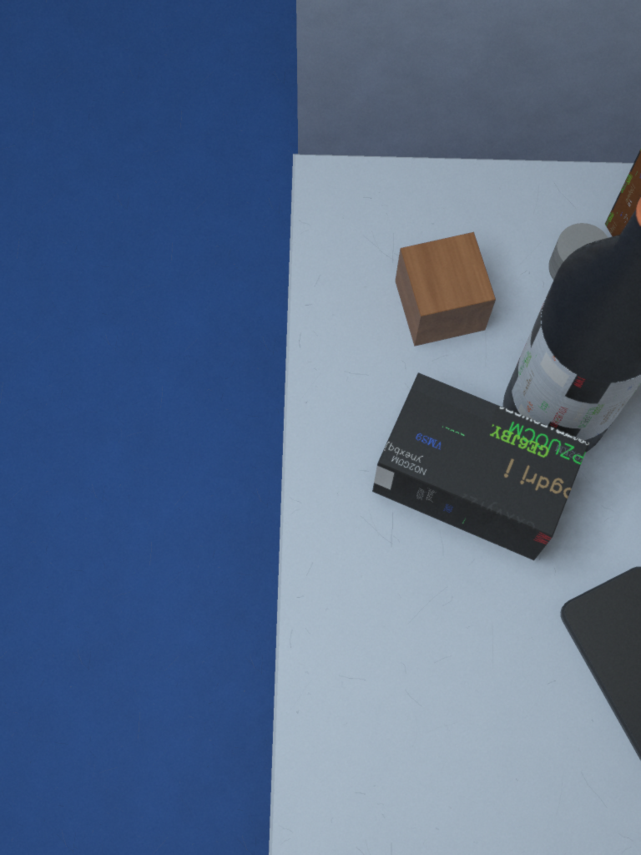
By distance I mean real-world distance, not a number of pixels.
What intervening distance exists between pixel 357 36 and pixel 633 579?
2.571ft

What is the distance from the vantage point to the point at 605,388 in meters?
0.729

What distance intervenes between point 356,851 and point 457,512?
226 mm

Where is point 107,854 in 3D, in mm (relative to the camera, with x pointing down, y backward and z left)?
(526, -1504, 263)

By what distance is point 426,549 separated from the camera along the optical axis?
2.755 ft

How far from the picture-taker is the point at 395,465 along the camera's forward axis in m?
0.788

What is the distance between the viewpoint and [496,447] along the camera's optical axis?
793mm

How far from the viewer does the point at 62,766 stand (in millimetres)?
1537

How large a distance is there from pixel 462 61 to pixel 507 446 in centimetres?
75.2

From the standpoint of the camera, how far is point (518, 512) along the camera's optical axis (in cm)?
77.9

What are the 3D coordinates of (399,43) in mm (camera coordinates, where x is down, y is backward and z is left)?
(-433, -1376, -89)

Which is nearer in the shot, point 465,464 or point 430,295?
point 465,464

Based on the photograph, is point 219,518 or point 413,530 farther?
point 219,518

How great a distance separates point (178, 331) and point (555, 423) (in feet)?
3.308

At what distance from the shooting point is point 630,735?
79.3 centimetres

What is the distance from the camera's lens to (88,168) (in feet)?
5.962

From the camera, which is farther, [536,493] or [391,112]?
[391,112]

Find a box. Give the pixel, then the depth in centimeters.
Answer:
[479,467], 78.8 centimeters
